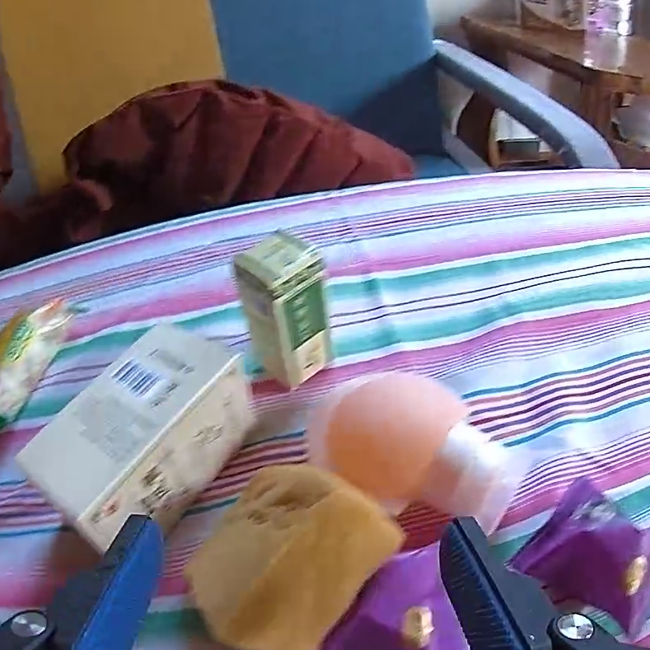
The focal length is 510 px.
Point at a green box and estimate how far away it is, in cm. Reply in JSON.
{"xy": [287, 304], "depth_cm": 22.1}
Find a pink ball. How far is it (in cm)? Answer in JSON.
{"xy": [390, 436], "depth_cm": 19.7}
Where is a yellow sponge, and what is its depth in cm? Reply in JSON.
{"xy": [292, 576], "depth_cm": 14.2}
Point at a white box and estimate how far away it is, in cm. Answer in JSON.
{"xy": [139, 427], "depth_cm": 19.1}
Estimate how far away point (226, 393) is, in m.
0.21
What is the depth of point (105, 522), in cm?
17.4
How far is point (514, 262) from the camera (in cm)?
31.0
